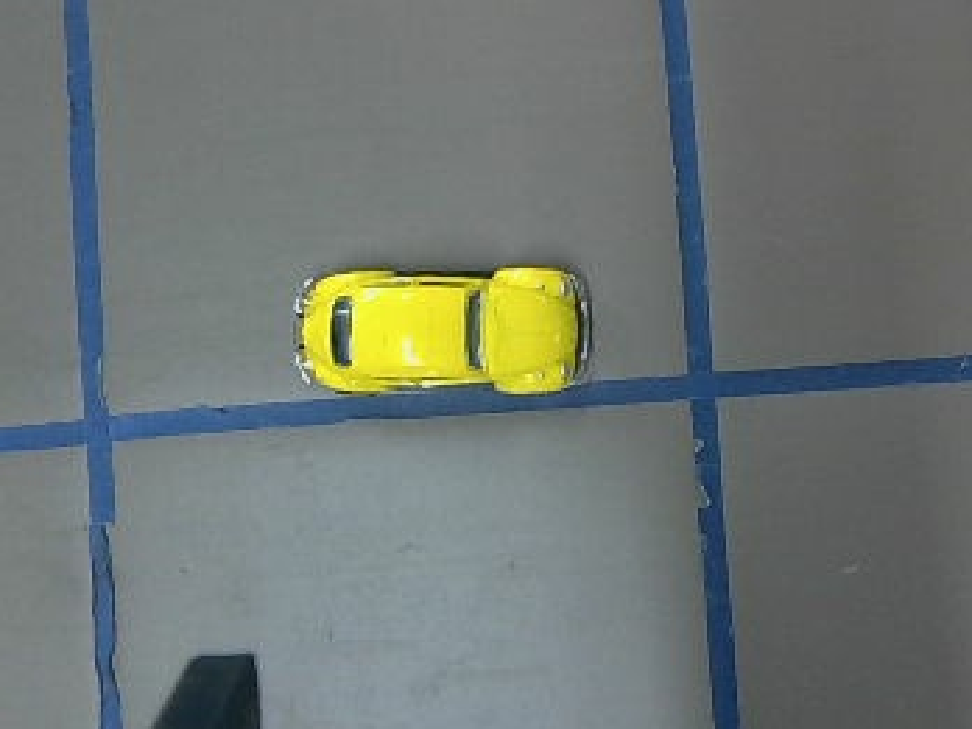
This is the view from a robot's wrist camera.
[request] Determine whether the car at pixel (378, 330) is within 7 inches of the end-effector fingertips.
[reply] nope
